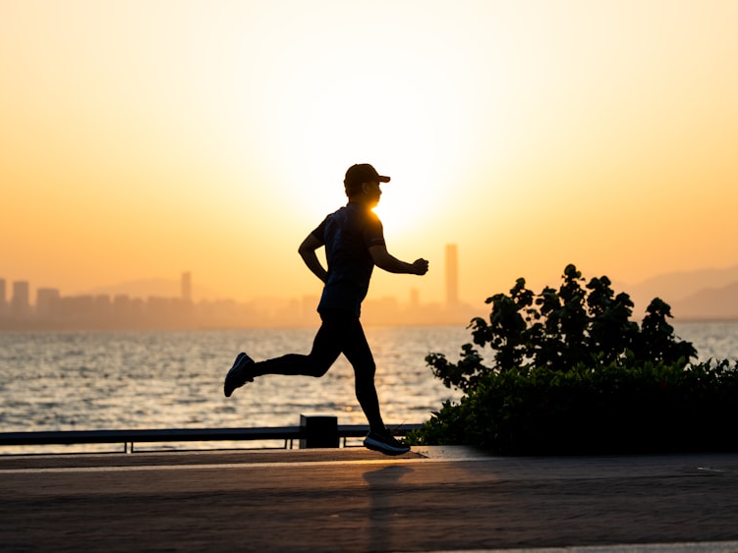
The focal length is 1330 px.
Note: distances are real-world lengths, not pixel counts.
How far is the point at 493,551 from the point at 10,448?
136ft

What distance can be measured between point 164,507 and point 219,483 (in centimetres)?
102

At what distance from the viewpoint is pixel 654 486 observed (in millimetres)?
8144

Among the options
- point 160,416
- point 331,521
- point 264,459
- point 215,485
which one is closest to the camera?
point 331,521

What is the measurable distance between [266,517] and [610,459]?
387cm

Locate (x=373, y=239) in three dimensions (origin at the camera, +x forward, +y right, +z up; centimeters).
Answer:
(1050, 4, 29)

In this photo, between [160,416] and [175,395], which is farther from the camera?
[175,395]

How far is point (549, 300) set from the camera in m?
18.4

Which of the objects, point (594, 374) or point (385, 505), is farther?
point (594, 374)

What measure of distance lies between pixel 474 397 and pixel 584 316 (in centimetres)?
663

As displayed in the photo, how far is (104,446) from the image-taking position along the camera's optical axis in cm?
4562

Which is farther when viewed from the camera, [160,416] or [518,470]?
[160,416]

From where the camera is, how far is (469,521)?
683cm

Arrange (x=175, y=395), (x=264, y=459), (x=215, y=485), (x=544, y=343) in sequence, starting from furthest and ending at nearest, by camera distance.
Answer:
(x=175, y=395)
(x=544, y=343)
(x=264, y=459)
(x=215, y=485)

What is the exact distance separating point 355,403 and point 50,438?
62.4 metres

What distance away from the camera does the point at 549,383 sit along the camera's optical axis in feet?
36.6

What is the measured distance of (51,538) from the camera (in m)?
6.40

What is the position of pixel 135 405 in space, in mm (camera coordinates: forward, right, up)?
(69351, -12089, -6659)

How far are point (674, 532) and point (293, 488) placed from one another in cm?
260

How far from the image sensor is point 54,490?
8102mm

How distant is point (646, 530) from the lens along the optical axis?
646 centimetres

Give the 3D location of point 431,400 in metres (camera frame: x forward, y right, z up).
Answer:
(71.74, 3.39, -6.67)

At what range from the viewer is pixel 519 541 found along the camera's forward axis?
6.22 meters
